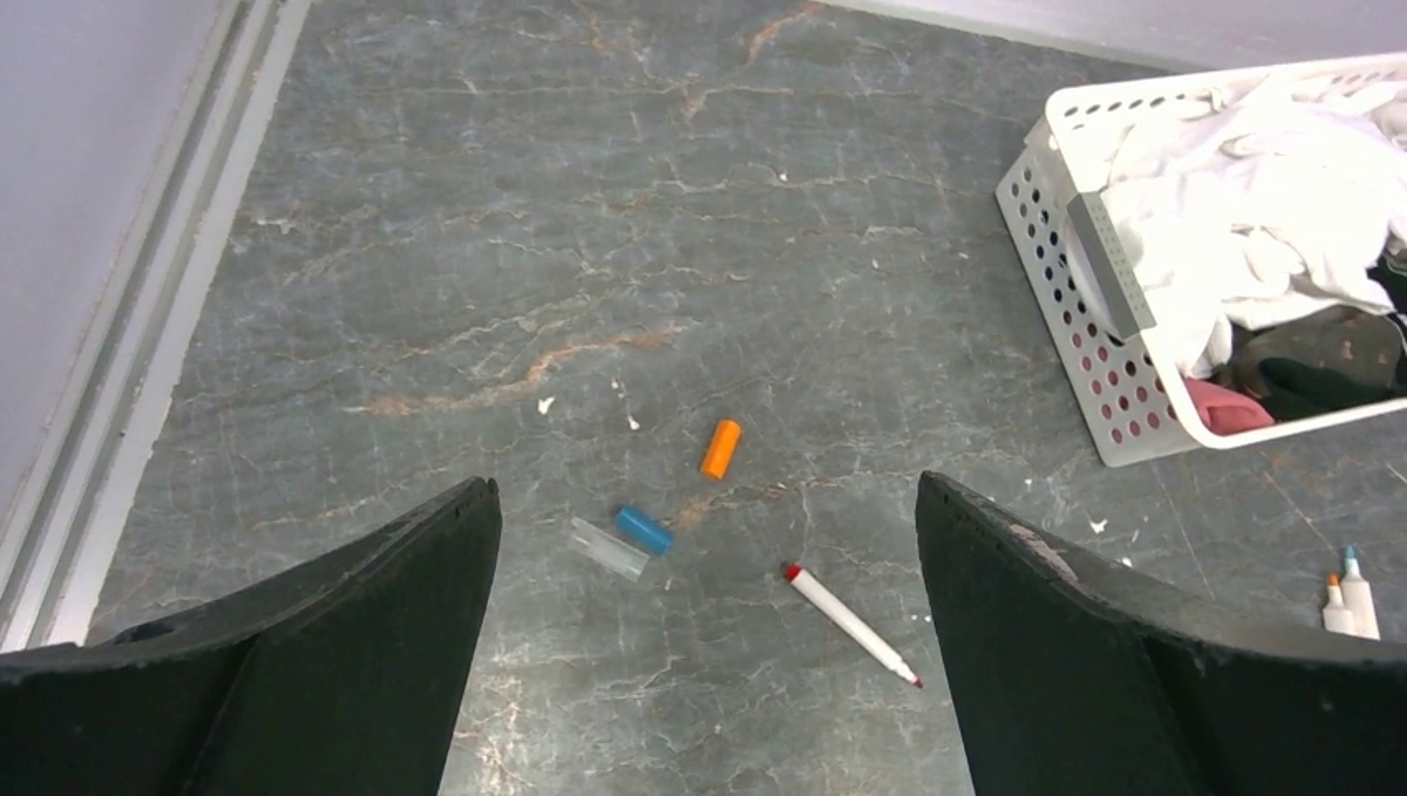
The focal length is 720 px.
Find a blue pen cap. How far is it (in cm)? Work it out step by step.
Position in the image: (644, 528)
Edge pixels: (619, 510), (668, 547)
Size in pixels = √((668 - 619)² + (547 - 510)²) = 61 px
Actual size ≈ 3.0 cm
Depth = focal length · actual size / size in pixels = 720 · 3.0 / 61 = 35.4 cm
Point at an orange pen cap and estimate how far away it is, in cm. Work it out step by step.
Position in the image: (722, 450)
Edge pixels: (710, 478), (734, 419)
Size in pixels = √((734 - 710)² + (478 - 419)²) = 64 px
Actual size ≈ 3.3 cm
Depth = focal length · actual size / size in pixels = 720 · 3.3 / 64 = 37.1 cm
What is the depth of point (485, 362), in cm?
38.2
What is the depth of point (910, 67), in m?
0.491
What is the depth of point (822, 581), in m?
0.370
